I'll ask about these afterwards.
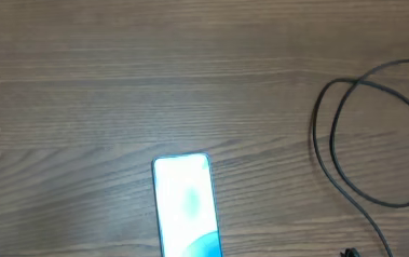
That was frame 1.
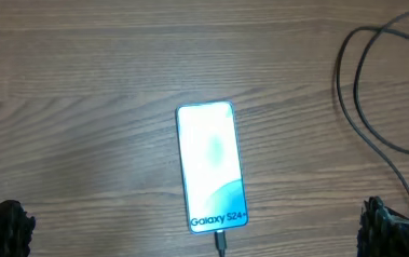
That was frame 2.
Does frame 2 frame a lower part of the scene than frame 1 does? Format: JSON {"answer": "yes"}
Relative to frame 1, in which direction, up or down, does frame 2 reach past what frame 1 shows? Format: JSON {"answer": "down"}
